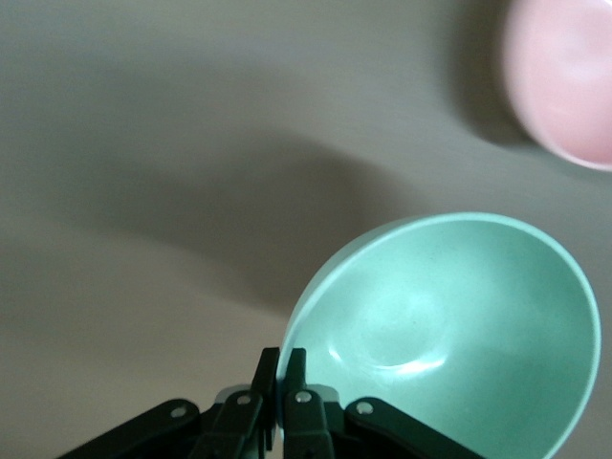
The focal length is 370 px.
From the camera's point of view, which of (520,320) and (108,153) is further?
(108,153)

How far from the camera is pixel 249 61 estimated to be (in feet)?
0.782

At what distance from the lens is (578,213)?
0.889 feet

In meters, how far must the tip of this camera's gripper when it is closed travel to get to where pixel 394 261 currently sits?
0.068

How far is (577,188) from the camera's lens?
265 mm

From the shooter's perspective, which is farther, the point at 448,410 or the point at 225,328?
the point at 225,328

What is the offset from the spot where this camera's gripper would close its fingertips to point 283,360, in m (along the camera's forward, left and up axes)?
(-0.027, -0.002, 0.012)

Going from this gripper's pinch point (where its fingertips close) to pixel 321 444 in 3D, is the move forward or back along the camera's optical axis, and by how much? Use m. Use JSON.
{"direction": "back", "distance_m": 0.076}

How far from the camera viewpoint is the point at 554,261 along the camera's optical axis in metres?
0.148

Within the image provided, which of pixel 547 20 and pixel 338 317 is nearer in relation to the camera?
pixel 338 317

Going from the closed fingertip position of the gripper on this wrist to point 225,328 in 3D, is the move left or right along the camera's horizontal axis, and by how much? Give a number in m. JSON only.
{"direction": "left", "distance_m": 0.058}

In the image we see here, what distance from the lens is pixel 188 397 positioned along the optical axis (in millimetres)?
327

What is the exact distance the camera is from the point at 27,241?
0.924 feet

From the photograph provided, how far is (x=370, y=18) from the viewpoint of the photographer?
0.228m

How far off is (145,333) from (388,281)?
0.227m

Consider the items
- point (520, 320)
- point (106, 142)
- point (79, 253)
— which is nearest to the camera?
point (520, 320)

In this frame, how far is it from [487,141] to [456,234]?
0.418 ft

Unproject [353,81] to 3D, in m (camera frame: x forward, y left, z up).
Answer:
(0.241, -0.029, 0.098)

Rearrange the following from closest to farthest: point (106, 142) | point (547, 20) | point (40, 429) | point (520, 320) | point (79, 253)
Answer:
1. point (520, 320)
2. point (547, 20)
3. point (106, 142)
4. point (79, 253)
5. point (40, 429)

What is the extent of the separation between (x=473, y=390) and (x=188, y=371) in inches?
9.33

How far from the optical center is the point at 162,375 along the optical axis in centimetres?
32.0

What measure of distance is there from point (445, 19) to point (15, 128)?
0.965 feet

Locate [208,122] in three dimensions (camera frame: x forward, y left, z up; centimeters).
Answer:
(25.2, 6.8, 7.4)

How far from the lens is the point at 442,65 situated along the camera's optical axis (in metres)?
0.235

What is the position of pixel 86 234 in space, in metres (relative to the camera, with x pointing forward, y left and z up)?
(0.280, 0.169, -0.003)

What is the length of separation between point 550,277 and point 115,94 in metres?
0.272

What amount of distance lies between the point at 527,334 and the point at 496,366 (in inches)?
0.84
